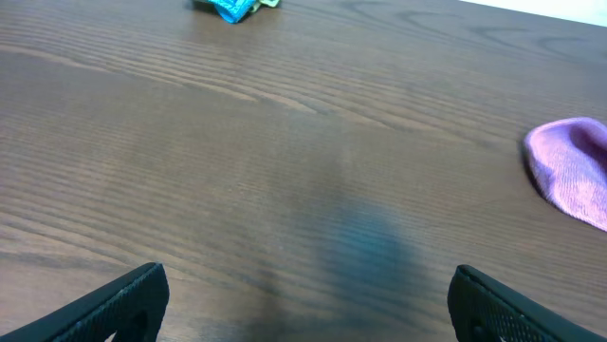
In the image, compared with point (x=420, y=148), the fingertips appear lower.
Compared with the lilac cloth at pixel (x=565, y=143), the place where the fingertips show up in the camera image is lower.
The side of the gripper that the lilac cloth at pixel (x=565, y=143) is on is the right.
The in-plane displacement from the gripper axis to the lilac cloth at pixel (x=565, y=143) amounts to 10.5 inches to the right and 1.5 inches down.
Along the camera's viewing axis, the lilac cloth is 12.3 inches out.
